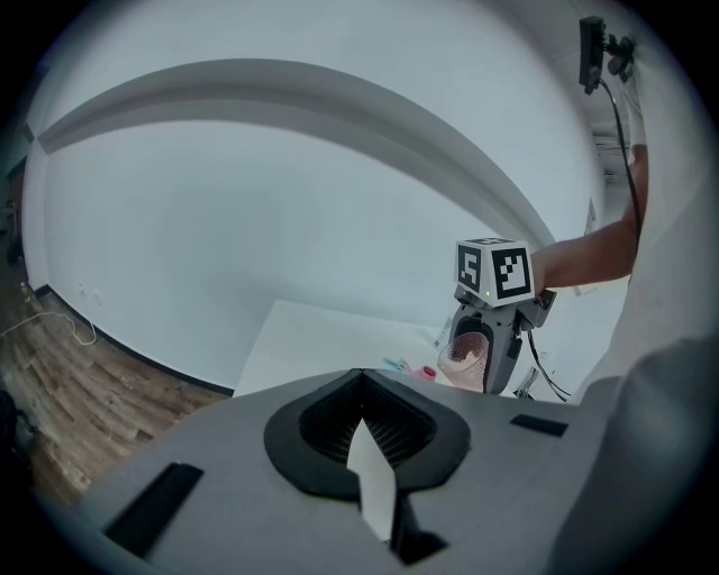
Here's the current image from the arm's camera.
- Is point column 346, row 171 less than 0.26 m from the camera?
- No.
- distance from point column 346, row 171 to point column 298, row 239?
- 0.292 m.
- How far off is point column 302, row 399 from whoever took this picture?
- 0.063 m.
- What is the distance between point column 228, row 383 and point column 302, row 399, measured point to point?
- 1.051 m.
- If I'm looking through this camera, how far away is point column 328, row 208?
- 0.544 m.
